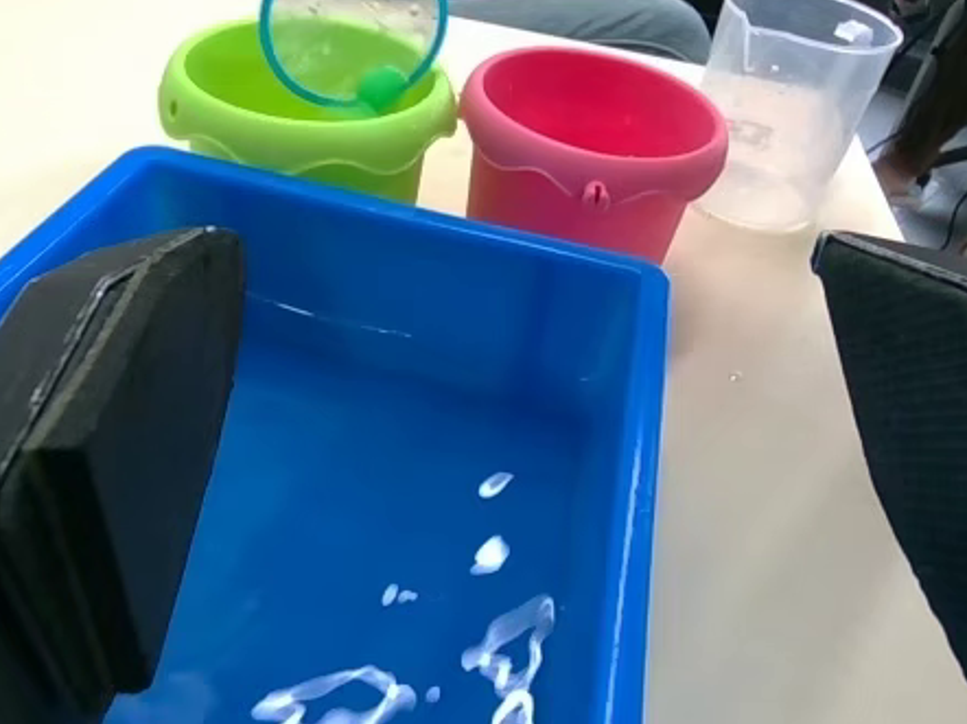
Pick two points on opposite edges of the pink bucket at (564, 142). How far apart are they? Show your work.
Actual size ≈ 10.5 cm
Endpoints: (464, 118), (717, 179)
Size in pixels = √((717 - 464)² + (179 - 118)²) = 260 px
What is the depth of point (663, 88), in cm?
38.7
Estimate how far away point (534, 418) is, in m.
0.315
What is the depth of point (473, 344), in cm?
30.8
